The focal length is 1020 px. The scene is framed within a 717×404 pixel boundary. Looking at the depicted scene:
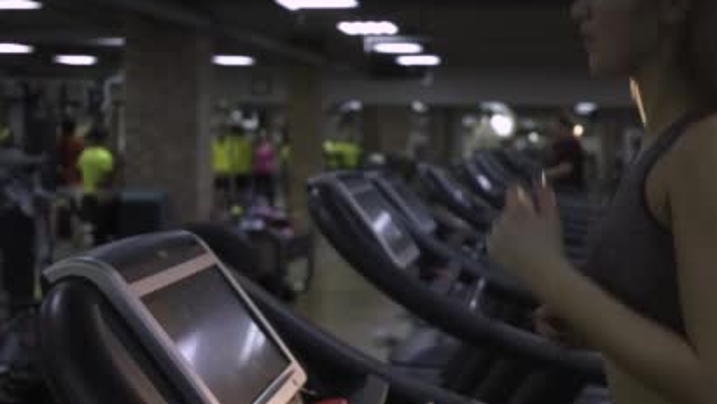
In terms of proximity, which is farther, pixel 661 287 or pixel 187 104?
pixel 187 104

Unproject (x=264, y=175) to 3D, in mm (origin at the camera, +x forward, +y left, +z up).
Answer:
(16557, 1506, 424)

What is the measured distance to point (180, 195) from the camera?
1032cm

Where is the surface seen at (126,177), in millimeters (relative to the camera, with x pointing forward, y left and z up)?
(10535, 2356, 250)

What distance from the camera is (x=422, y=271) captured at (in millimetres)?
4364

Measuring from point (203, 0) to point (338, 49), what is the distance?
6.18 metres

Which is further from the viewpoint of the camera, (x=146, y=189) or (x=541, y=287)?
(x=146, y=189)

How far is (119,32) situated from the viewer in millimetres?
13119

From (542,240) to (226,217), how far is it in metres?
8.88

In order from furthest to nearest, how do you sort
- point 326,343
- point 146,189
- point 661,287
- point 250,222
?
point 146,189 → point 250,222 → point 326,343 → point 661,287

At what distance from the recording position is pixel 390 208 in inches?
145

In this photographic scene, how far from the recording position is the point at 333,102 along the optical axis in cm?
2081

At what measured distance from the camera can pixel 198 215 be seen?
1032 cm

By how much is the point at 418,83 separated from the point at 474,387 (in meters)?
16.6

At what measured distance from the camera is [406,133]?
83.2ft

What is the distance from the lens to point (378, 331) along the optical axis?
717 centimetres

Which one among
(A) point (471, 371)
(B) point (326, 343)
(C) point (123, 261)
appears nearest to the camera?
(C) point (123, 261)

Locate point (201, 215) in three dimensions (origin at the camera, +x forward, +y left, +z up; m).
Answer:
(10.36, 1.57, -0.14)

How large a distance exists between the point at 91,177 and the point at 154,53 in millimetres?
1505

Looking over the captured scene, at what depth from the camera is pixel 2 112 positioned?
37.5 feet

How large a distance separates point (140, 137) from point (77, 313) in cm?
942

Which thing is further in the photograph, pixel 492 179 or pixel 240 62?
pixel 240 62

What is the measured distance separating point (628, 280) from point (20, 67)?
18789 millimetres
